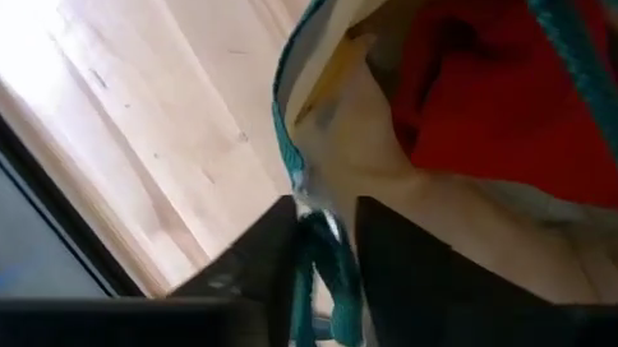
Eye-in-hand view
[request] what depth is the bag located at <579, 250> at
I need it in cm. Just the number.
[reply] 21.6
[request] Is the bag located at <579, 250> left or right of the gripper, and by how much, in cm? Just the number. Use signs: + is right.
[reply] +14.2
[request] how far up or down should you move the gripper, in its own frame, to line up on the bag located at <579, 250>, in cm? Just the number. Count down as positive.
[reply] +6.8
